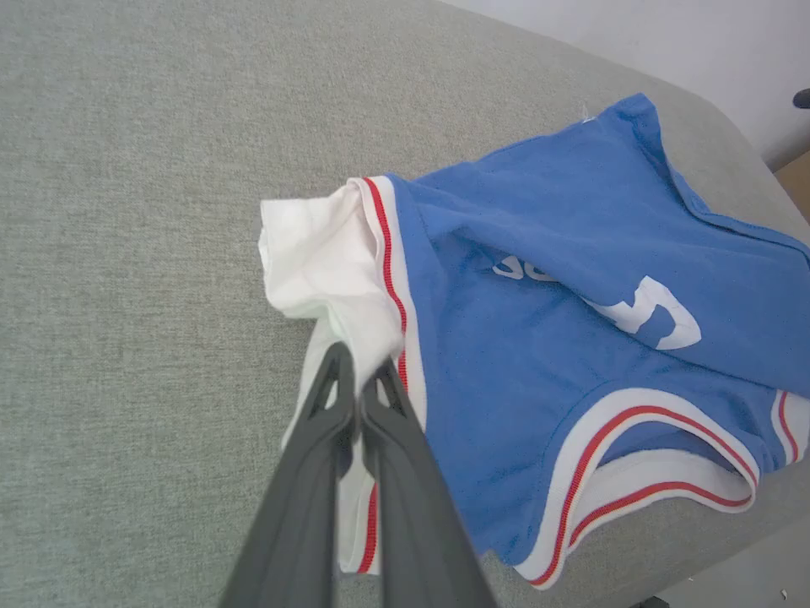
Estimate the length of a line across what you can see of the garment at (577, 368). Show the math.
Real size ~ 21.8 cm
Edge pixels: (493, 153), (633, 510)
Size in the image = sqrt((633 - 493)**2 + (510 - 153)**2) = 383 px
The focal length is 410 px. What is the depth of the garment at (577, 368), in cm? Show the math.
Distance from the camera = focal length * real size / size in the image = 410 * 21.8 / 383 = 23.3 cm
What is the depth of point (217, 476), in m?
0.15
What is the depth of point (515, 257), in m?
0.22
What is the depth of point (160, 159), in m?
0.18
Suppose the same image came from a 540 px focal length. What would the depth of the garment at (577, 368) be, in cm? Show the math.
Distance from the camera = focal length * real size / size in the image = 540 * 21.8 / 383 = 30.7 cm
